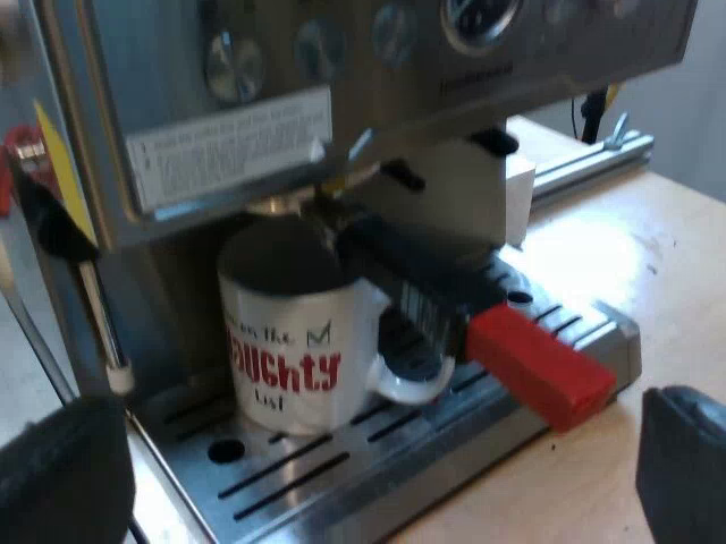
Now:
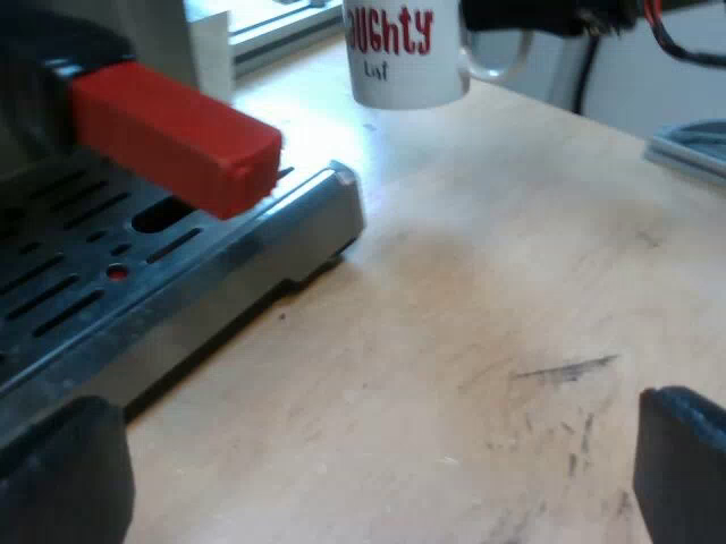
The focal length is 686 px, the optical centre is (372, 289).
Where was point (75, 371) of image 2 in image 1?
[398, 474]
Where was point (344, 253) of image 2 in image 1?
[618, 395]
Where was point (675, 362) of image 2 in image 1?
out of view
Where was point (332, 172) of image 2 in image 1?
[616, 325]
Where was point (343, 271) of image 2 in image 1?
[614, 410]
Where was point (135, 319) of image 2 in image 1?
[443, 438]
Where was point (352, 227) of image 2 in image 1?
[628, 374]
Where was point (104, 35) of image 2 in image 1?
[488, 283]
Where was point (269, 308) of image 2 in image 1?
[543, 436]
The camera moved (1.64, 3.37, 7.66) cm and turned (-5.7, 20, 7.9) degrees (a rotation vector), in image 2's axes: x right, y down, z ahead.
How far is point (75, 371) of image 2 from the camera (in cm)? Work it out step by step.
Same point in image 1: (398, 474)
Lens distortion: small
Without the rotation = (398, 474) rotated by (5.7, -20, -7.9) degrees = (176, 420)
Disparity in x = 176 − 75 = 101 px
Pixels from centre = 176 − 372 = -196 px
Depth = (focal length × move right − pixels from centre × move ahead) / disparity = (686 × 1.64 − (-196) × 7.66) / 101 = (1125.04 − (-1501.36)) / 101 = 2626.4 / 101 = 26.0 cm
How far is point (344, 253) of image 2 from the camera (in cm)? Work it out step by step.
Same point in image 1: (618, 395)
Lens distortion: small
Without the rotation = (618, 395) rotated by (5.7, -20, -7.9) degrees = (375, 305)
Disparity in y = 305 − 253 = 52 px
Pixels from centre = 305 − 289 = 16 px
Depth = (focal length × move down − pixels from centre × move ahead) / disparity = (686 × 3.37 − 16 × 7.66) / 52 = (2311.82 − 122.56) / 52 = 2189.26 / 52 = 42.1 cm
